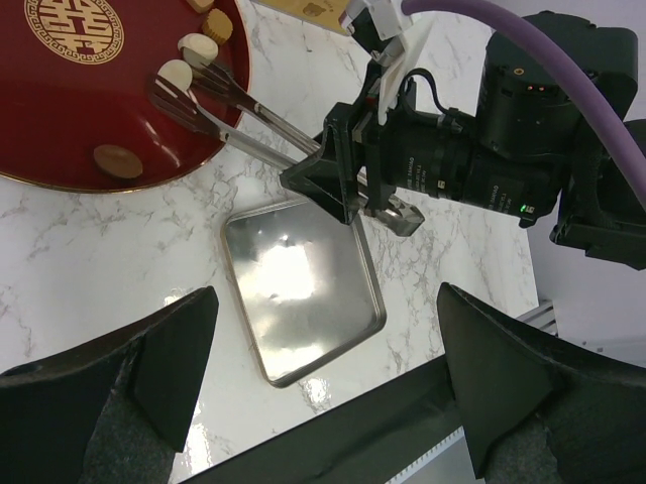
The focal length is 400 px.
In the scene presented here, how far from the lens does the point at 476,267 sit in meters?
0.68

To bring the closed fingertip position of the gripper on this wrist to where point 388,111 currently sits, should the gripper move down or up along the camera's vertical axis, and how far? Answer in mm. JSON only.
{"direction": "up", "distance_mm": 104}

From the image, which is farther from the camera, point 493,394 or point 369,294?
point 369,294

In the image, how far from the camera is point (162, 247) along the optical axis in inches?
13.96

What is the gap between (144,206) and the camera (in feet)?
1.15

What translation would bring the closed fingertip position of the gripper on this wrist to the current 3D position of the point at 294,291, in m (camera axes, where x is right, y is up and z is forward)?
(-0.036, -0.035, 0.288)

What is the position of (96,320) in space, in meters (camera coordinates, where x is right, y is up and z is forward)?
(-0.187, -0.062, 0.316)

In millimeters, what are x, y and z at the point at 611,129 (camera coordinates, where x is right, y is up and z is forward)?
(104, 42, 143)

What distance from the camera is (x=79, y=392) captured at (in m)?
0.07

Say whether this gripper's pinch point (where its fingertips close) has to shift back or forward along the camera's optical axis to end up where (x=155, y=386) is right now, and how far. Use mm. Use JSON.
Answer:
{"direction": "back", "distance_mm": 50}

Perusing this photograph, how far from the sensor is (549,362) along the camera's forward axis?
2.95 inches

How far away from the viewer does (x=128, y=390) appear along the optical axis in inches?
3.37

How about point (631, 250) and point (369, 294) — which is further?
point (369, 294)

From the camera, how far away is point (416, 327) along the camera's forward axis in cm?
56.1

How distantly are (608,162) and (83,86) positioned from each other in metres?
0.39

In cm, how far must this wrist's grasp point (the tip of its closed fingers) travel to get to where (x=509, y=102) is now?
13.5

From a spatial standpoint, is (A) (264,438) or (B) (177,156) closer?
(B) (177,156)

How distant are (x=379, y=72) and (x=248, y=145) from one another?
0.14 metres

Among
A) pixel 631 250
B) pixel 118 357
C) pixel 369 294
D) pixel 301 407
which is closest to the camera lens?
pixel 118 357

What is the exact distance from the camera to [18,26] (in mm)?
303

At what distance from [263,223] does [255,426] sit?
20.6 cm

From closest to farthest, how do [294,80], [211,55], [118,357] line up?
[118,357] < [211,55] < [294,80]

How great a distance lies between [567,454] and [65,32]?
418 mm

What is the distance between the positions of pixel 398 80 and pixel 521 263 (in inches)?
25.85

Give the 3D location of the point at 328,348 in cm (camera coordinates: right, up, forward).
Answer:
(0.0, -12.1, 45.7)

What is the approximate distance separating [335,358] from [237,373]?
121 mm

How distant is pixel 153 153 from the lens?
353 millimetres
